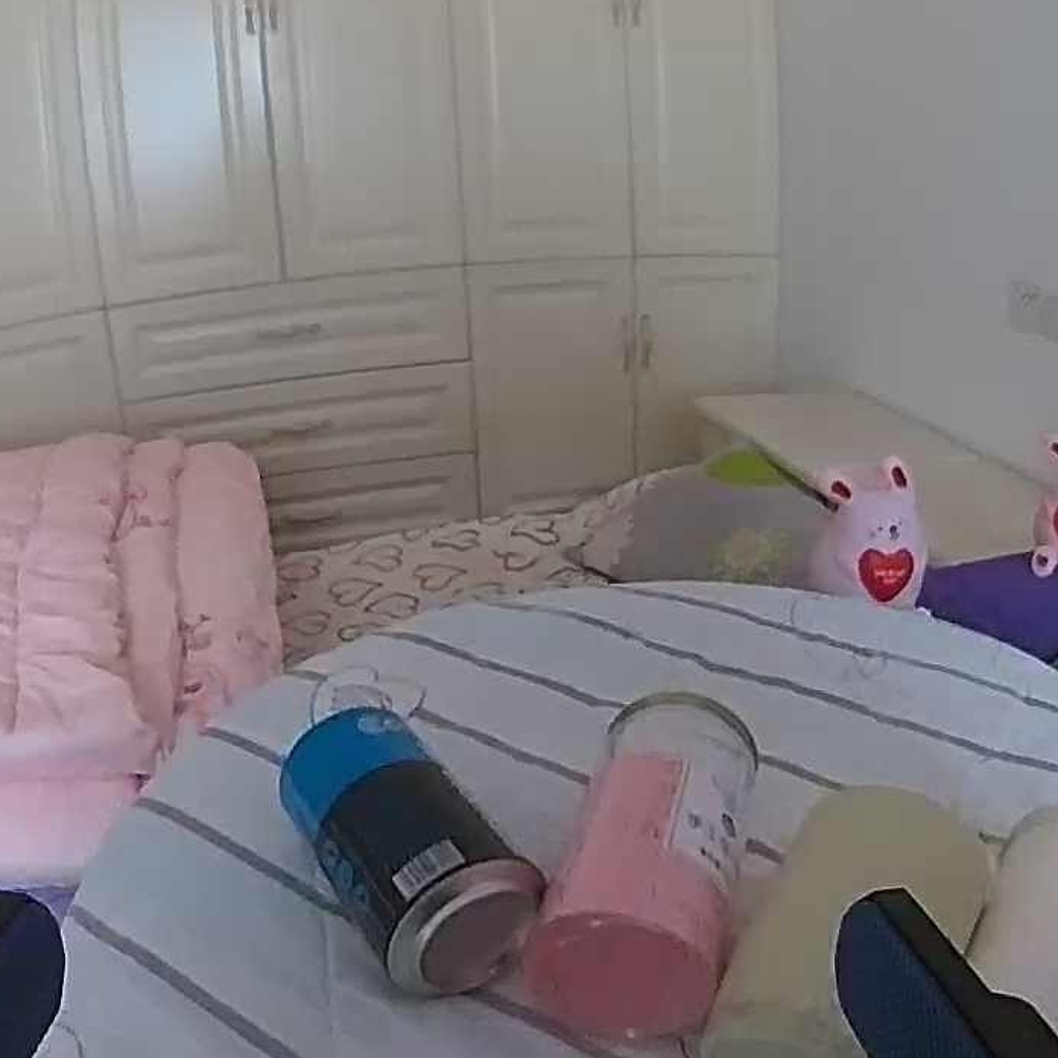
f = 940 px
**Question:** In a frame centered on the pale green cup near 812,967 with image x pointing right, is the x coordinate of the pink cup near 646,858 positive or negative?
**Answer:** Negative.

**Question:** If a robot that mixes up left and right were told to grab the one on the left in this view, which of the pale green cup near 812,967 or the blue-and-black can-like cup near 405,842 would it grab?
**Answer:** The pale green cup.

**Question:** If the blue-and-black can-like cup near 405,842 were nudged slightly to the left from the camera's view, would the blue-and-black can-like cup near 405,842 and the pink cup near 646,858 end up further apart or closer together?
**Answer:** Further apart.

